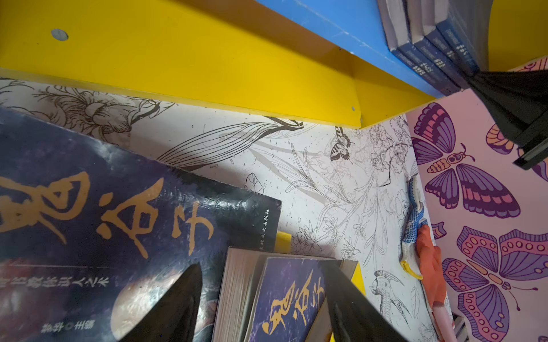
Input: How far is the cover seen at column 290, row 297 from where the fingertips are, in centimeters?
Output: 9.4 cm
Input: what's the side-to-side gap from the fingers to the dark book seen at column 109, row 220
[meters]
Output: Left by 0.092 m
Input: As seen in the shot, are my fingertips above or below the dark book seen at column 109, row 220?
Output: Below
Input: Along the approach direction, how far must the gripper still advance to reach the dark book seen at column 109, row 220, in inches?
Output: 1.2 in
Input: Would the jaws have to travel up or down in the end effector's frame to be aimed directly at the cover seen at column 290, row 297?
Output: Down
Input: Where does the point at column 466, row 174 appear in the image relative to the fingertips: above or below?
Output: Above
